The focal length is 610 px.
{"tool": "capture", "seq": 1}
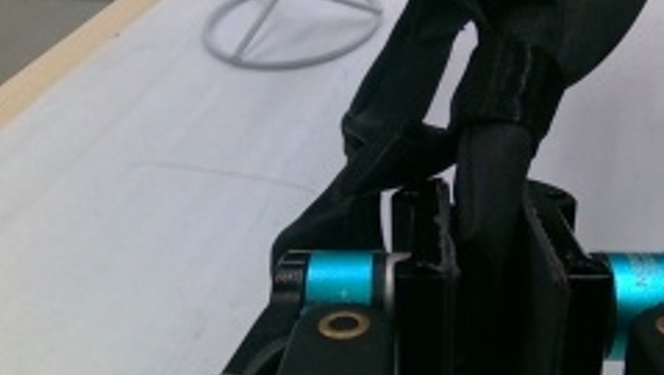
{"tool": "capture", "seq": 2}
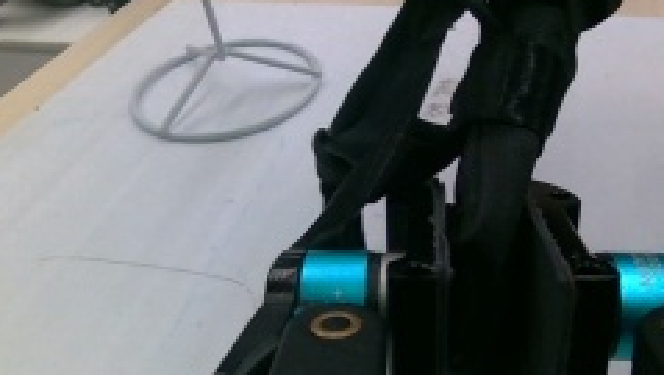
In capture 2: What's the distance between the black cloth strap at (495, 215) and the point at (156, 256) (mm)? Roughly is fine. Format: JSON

{"result_mm": 273}

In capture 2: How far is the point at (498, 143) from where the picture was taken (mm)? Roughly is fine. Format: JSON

{"result_mm": 87}

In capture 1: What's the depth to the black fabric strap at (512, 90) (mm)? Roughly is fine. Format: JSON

{"result_mm": 86}

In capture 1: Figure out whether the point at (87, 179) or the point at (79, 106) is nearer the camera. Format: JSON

{"result": "point at (87, 179)"}

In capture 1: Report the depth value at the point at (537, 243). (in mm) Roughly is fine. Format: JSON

{"result_mm": 78}

